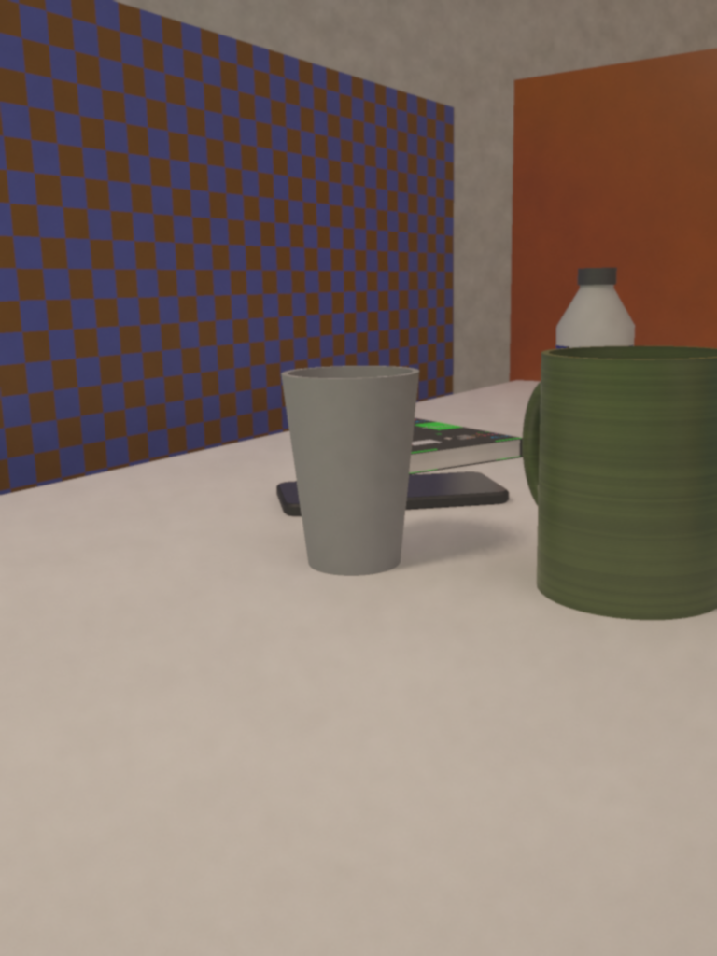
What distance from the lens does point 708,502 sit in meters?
0.366

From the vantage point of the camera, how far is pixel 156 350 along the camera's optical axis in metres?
0.883

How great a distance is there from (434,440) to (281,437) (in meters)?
0.186

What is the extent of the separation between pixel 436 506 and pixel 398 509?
0.129 meters

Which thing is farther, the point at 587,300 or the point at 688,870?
the point at 587,300

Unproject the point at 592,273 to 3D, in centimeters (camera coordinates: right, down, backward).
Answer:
(18.2, -16.0, -69.8)

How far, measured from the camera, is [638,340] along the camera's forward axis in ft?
3.936

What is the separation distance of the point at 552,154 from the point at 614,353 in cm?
89.1

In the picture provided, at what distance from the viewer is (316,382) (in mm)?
410

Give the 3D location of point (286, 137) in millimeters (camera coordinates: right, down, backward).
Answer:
(-82, -384, -1010)

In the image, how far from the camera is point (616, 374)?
1.163 ft

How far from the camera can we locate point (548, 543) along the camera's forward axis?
39.4 cm

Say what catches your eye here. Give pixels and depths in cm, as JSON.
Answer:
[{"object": "mug", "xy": [625, 480], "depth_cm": 36.1}]

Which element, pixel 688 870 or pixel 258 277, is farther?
pixel 258 277

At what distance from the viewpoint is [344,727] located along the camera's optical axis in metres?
0.285

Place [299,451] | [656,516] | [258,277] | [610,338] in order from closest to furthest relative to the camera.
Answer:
[656,516] < [299,451] < [610,338] < [258,277]

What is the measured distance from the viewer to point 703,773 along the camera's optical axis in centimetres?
25.5

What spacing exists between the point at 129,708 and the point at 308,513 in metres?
0.157
